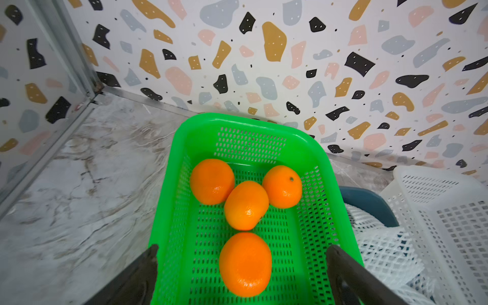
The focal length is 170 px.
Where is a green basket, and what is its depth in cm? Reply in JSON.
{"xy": [192, 231], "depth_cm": 27.5}
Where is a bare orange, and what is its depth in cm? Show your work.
Pixel: (244, 259)
Endpoints: (219, 264), (271, 264)
Apparent span = 271 - 219 = 52 px
Actual span ≈ 7.0 cm
Distance from the camera = focal length × actual span / apparent span = 170 × 7.0 / 52 = 22.9 cm
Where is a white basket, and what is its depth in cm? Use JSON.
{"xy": [438, 200], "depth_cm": 41.0}
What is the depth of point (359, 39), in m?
0.272
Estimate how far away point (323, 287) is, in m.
0.248
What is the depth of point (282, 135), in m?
0.308
